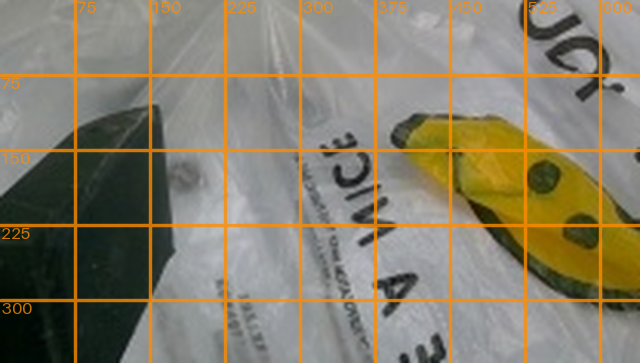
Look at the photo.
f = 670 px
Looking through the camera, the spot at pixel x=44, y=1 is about 214 mm away.
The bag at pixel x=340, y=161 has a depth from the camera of 241 mm.
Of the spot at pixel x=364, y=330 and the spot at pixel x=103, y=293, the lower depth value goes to the spot at pixel x=103, y=293.
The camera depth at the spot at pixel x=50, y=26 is 212 mm.
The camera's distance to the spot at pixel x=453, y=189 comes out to 226 mm.
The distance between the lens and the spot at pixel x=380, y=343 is 202 mm.
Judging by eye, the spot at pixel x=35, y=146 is 192 mm from the camera.
